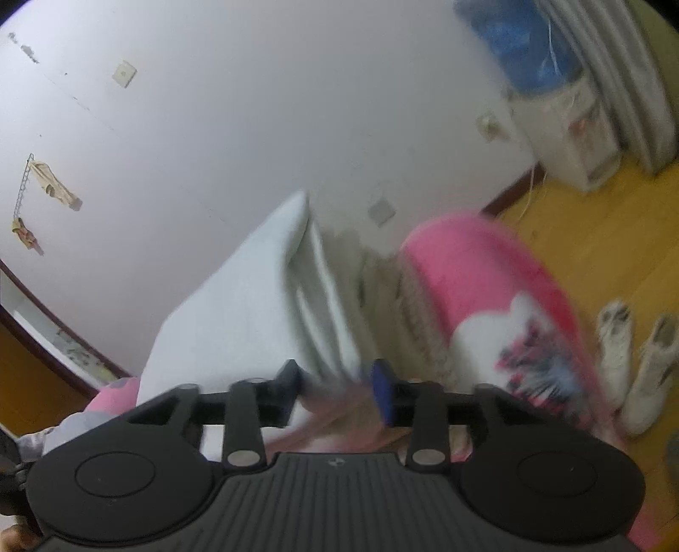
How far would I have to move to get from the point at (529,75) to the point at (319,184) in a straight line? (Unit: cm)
77.4
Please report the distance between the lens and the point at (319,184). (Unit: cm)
101.3
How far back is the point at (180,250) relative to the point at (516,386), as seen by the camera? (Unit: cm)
91.1
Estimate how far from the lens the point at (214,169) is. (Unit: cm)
96.0
